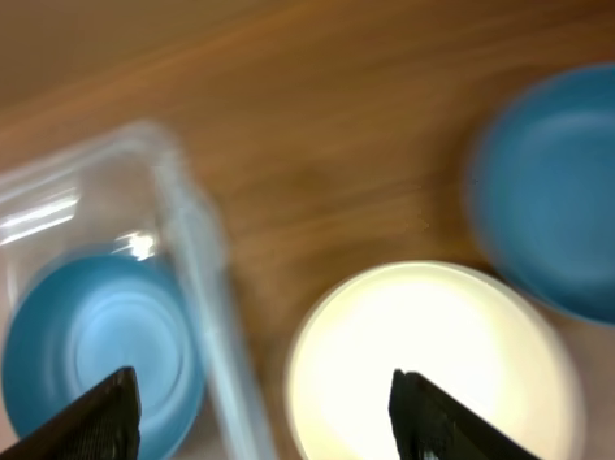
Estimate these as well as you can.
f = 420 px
The lateral move that lines the hand up with the white bowl near (x=423, y=317) is 4.9 in right.
The lateral move that lines the hand up with the blue bowl near (x=102, y=320) is 6.5 in left.
The approach depth from the fingertips to the white bowl near (x=423, y=317) is about 8.9 in.
The blue bowl near (x=102, y=320) sits 15.7 in from the camera.
